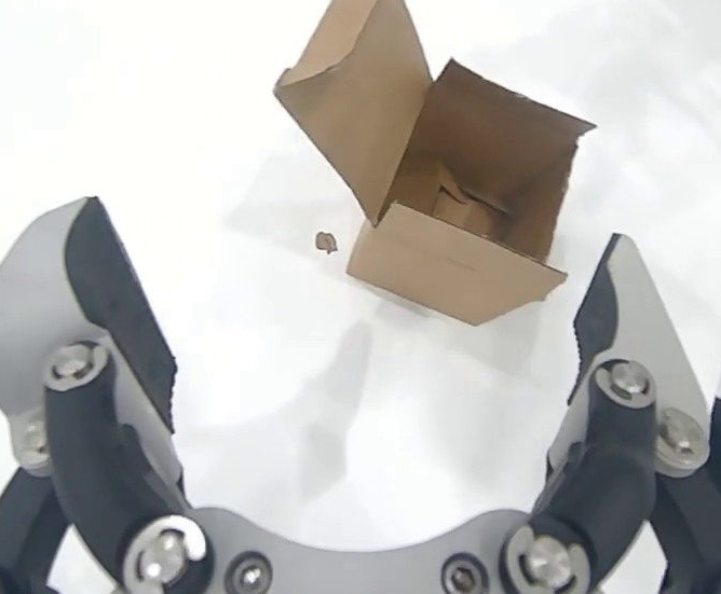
Compare point <296, 14> with the brown cardboard carton at <367, 100>: which one is closer to the camera? Use a full sentence.
Depth-wise, of point <296, 14> and the brown cardboard carton at <367, 100>, the nearer is the brown cardboard carton at <367, 100>.

Given point <670, 11> and point <352, 429>, return the one farther from the camera. Use a full sentence.
Between point <352, 429> and point <670, 11>, the one that lies farther from the camera is point <670, 11>.

what is distance of point <616, 110> to the camera
Use a full sentence.
The estimated depth of point <616, 110> from the camera is 34.5 cm.

Depth of point <67, 306> from the viewer? Use a full sentence.
Looking through the camera, point <67, 306> is about 9.3 cm away.

How far does point <458, 259> lie from the point of view of this shot? Use a full sentence.
Point <458, 259> has a depth from the camera of 22.2 cm.

How far away does point <78, 558> sit from the point where this was shot? Use a full sentence.
By my estimate, point <78, 558> is 23.3 cm from the camera.

